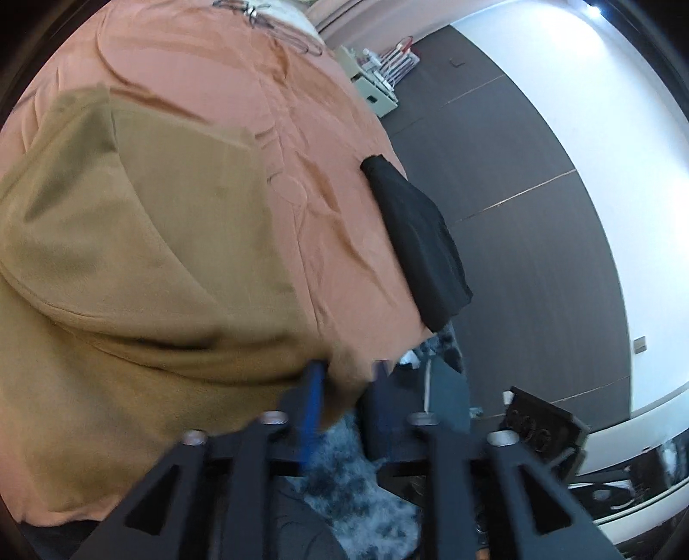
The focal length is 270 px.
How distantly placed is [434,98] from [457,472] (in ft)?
5.809

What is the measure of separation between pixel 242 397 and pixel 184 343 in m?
0.046

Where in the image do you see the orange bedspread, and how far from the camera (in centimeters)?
(240,85), 30.3 centimeters

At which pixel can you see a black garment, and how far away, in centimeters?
[414, 241], 45.5 centimeters

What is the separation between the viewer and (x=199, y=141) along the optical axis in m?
0.197

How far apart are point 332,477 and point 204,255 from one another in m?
0.717

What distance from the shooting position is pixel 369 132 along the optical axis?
56.9cm

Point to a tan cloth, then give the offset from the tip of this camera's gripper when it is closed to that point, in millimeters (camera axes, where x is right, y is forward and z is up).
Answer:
(141, 241), offset (-130, -1, 71)

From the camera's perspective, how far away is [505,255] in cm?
116.2

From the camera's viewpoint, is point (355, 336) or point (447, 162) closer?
point (355, 336)

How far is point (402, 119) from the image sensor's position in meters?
1.362

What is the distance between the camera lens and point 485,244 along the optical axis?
3.994 ft

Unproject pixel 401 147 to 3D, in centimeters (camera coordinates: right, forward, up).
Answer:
(33.2, 140.4, 91.0)

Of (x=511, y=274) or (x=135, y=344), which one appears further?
(x=511, y=274)

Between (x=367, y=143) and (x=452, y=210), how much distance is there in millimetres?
930

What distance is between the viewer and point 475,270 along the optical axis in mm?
1273

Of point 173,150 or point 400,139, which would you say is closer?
point 173,150

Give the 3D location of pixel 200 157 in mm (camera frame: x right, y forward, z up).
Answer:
(-136, 194, 131)

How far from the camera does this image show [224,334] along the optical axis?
13.2 cm

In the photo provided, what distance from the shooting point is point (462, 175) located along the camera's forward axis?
1227 millimetres
